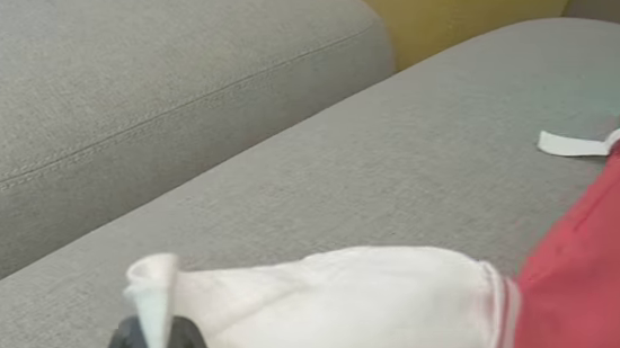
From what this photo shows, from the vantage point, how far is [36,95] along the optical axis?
398mm

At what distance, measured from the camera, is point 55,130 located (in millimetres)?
384

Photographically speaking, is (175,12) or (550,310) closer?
(550,310)

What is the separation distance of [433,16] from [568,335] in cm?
52.9

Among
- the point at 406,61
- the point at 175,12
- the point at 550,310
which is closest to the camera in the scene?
the point at 550,310

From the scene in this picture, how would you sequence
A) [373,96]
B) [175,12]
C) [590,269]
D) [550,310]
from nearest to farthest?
[550,310] → [590,269] → [373,96] → [175,12]

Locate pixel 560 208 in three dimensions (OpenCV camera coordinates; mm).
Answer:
(121, 20, 314)

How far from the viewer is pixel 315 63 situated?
56.6 centimetres

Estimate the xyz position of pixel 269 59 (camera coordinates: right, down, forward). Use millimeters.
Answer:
(-38, -101, 530)

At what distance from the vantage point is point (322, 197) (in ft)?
1.007

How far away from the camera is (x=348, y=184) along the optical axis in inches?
12.61

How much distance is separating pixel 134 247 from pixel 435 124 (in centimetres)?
21.1

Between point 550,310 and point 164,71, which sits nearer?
point 550,310

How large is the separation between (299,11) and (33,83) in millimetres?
281

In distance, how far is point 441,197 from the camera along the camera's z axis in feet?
1.029

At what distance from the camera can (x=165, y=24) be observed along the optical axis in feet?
1.666

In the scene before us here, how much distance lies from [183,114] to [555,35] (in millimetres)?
335

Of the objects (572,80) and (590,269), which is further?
(572,80)

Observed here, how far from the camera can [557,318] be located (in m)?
0.230

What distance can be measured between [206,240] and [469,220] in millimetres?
127

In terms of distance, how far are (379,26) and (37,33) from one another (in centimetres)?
36.4

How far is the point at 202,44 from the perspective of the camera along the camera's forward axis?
502mm

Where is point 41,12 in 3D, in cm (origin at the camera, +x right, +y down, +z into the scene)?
(-23.5, -14.8, 48.3)
